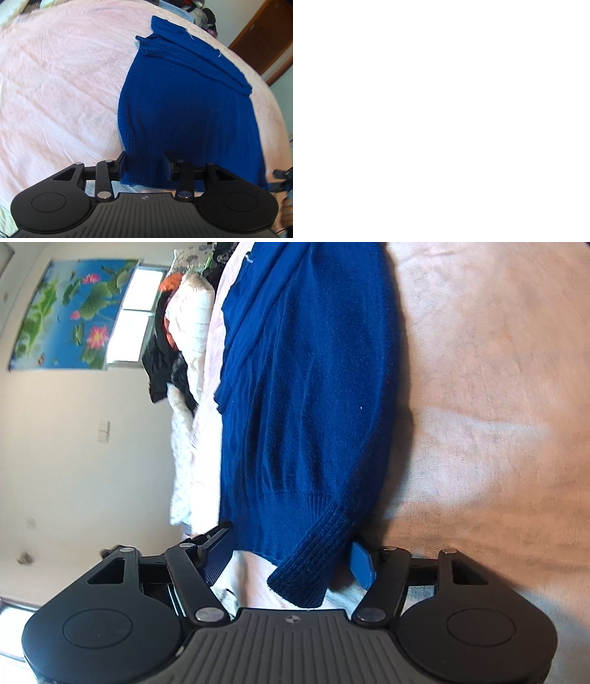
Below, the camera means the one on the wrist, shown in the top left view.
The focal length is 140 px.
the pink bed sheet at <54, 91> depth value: 16.5 cm
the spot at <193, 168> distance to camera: 9.4 cm
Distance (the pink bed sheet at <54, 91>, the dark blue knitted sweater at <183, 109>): 20.6 cm
